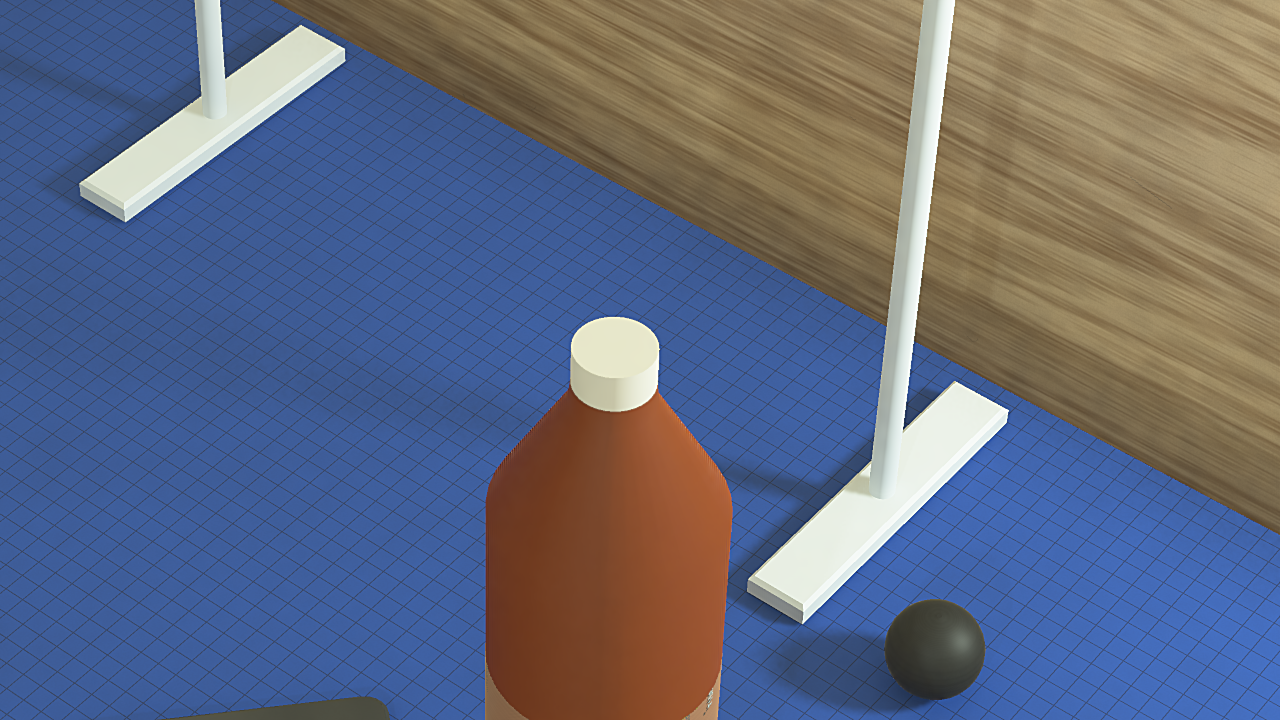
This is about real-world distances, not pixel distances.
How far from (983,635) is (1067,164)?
27.5 cm

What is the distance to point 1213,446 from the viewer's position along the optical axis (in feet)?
5.51

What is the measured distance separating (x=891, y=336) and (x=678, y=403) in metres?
0.16

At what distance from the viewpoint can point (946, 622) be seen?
1.45 metres

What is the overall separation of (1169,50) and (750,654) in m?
0.33

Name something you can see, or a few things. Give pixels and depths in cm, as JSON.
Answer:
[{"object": "ball", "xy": [934, 649], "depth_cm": 144.7}]

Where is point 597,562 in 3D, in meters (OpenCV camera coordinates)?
(-0.015, 0.070, 1.197)

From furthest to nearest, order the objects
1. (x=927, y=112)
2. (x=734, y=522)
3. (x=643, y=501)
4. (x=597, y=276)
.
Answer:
(x=597, y=276), (x=734, y=522), (x=927, y=112), (x=643, y=501)

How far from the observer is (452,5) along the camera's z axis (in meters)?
1.86

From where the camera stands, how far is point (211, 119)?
1714 mm

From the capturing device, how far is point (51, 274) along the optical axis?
5.406 ft

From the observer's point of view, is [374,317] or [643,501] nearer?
[643,501]

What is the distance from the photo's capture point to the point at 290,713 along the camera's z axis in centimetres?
144.8

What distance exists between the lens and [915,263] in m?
1.44

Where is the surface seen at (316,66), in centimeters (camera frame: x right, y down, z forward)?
(-16.3, -14.8, 174.8)

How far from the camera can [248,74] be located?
1740 millimetres

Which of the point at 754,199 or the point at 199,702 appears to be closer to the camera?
the point at 199,702

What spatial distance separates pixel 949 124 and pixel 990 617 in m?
0.28
